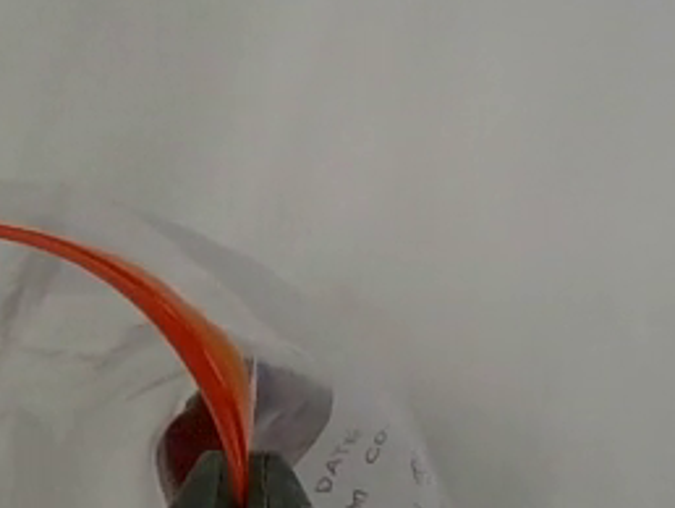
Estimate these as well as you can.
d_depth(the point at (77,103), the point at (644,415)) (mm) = 85
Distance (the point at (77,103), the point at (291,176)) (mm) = 113
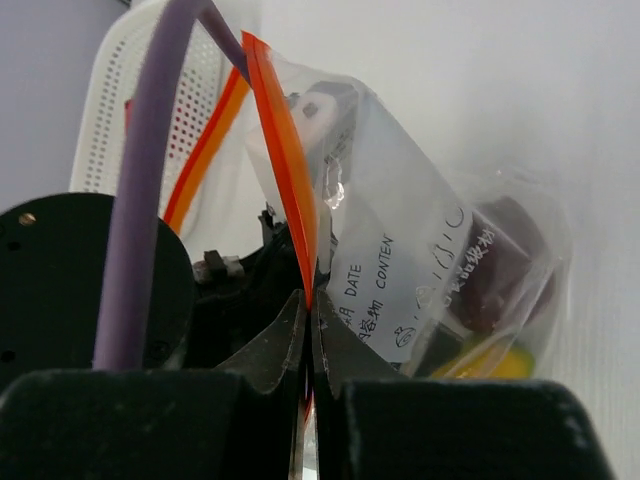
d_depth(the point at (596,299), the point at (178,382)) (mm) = 225
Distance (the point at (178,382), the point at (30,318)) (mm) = 75
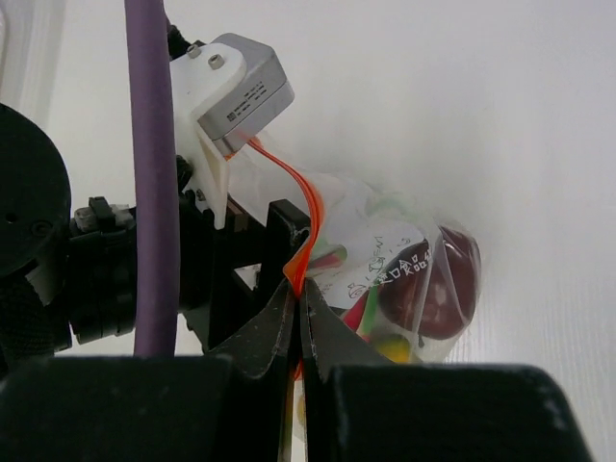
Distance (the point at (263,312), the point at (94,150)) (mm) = 376
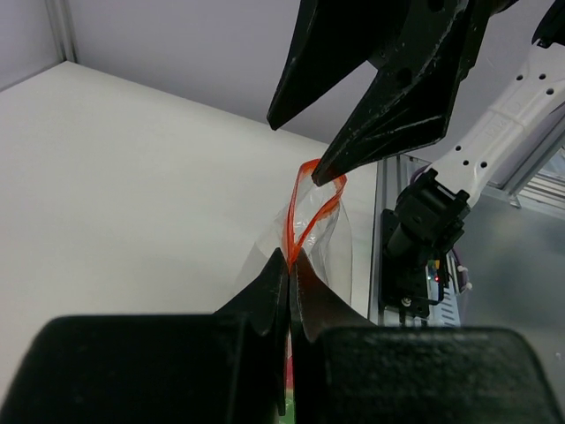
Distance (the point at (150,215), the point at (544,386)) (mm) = 508
